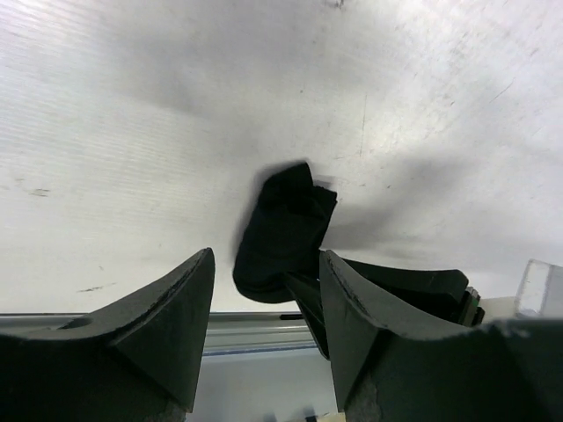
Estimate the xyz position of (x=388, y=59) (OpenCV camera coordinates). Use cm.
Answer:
(6.0, -8.5, 18.9)

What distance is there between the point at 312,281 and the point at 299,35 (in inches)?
6.30

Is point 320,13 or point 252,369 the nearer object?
point 320,13

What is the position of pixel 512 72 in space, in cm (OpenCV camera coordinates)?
(14.8, -9.1, 21.7)

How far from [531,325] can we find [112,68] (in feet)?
0.58

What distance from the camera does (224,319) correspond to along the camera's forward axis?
37.8cm

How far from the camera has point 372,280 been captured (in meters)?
0.24

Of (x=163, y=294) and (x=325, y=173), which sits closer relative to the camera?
(x=163, y=294)

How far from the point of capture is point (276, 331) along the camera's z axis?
17.12 inches

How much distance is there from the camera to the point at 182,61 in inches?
6.39

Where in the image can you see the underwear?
(281, 230)

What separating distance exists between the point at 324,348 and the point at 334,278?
0.17 meters

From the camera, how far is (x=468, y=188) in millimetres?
302

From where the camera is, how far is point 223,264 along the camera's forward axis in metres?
0.29

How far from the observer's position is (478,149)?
0.870 ft

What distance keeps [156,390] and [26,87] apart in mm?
149

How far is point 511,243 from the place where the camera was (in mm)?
412

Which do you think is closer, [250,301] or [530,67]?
[530,67]
